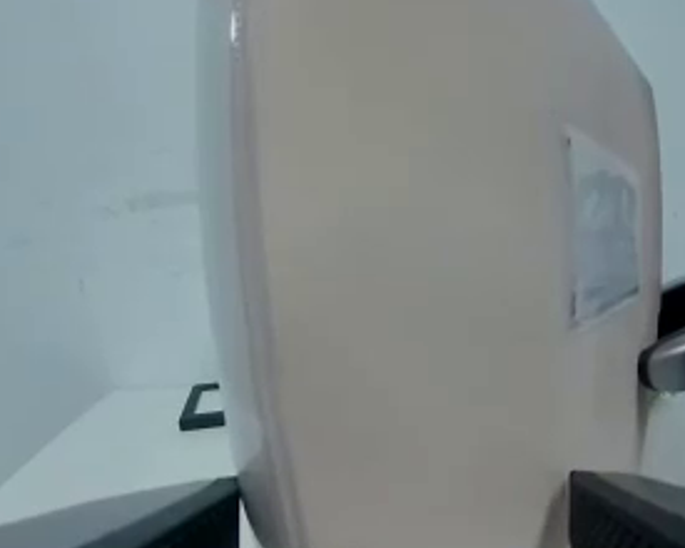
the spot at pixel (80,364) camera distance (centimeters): 57.6
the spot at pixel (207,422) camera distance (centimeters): 44.7
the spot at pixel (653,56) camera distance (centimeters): 51.3
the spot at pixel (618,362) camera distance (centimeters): 13.9
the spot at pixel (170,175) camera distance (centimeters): 54.6
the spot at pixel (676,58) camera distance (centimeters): 51.2
